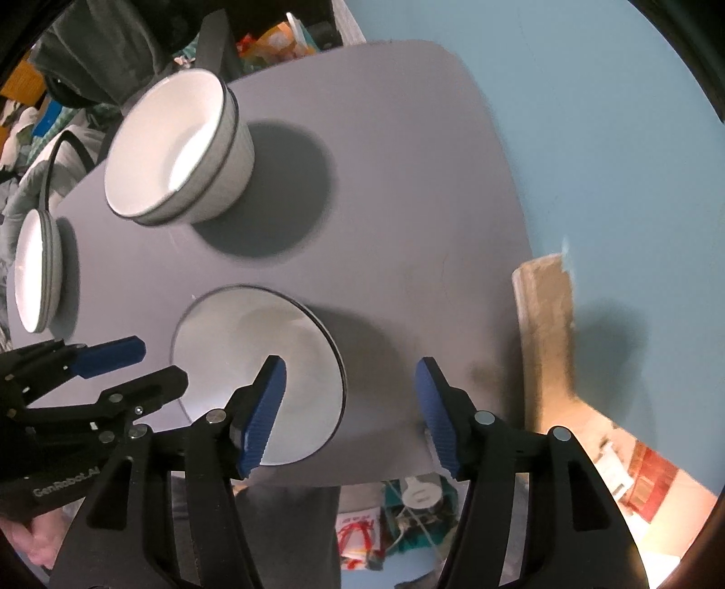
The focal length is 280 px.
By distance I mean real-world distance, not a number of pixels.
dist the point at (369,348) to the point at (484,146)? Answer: about 17.8 centimetres
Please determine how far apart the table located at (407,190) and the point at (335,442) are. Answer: about 19.6 centimetres
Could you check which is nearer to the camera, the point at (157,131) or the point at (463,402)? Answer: the point at (463,402)
